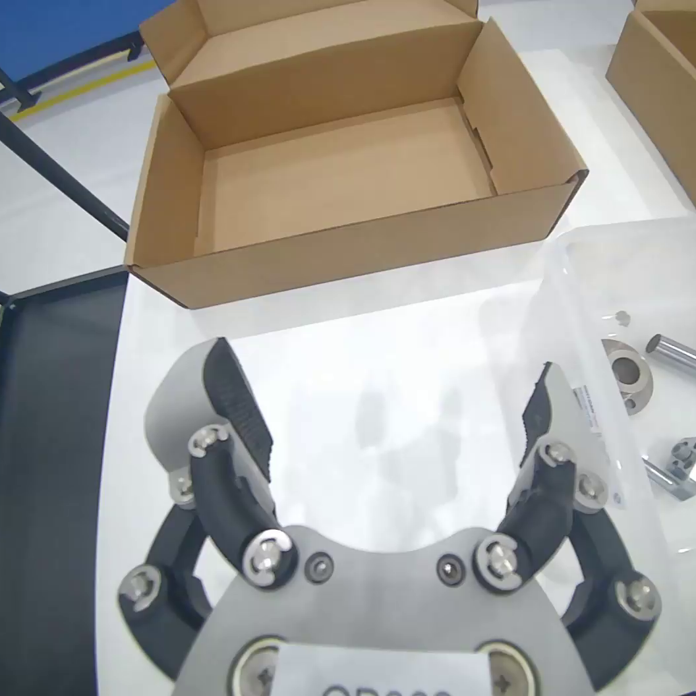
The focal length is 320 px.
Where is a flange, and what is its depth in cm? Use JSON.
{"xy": [629, 378], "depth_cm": 20.9}
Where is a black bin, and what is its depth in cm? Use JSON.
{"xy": [33, 428], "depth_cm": 39.9}
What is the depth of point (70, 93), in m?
1.24
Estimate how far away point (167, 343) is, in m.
0.27
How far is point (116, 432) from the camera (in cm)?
25.2
